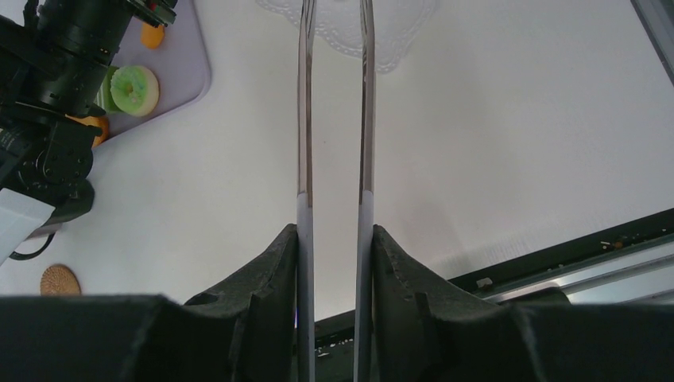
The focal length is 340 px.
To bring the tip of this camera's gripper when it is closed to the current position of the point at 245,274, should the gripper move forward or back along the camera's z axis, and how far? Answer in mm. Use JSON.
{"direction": "back", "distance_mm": 59}

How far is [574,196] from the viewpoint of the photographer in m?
0.330

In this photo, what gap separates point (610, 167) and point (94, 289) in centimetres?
72.8

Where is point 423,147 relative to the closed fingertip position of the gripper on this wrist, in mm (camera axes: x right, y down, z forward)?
(92, -64, 222)

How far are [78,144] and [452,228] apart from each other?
14.91 inches

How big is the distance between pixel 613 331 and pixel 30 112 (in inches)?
15.29

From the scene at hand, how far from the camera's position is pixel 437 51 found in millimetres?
357

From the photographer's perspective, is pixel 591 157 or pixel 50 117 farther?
pixel 591 157

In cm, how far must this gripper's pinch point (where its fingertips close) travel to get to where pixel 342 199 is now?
25.7

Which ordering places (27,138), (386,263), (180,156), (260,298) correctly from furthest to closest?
(180,156) → (27,138) → (386,263) → (260,298)

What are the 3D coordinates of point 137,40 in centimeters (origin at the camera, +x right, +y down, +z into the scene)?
(-29.0, -21.5, 48.4)

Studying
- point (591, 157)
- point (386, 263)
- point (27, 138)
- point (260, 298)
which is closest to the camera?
point (260, 298)

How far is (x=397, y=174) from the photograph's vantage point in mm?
383

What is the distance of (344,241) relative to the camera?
41.0 centimetres

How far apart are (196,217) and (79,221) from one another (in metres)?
0.245

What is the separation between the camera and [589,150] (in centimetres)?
32.3

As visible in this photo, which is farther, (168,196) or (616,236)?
(168,196)

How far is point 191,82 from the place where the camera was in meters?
0.460

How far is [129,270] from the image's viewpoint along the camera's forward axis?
53.2cm

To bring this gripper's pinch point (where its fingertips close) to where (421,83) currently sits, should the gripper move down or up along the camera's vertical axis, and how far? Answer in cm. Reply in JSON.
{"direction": "up", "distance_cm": 13.1}

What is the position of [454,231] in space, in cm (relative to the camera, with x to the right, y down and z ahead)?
(12.3, 4.4, 36.9)

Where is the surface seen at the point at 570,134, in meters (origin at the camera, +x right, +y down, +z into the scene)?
(0.222, -0.054, 0.327)

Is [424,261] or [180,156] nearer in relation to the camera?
[424,261]

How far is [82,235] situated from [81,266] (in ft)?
0.172

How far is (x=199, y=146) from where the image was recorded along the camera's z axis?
1.531ft

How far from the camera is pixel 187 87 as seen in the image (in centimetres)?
46.3

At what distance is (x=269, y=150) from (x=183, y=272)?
0.228 m
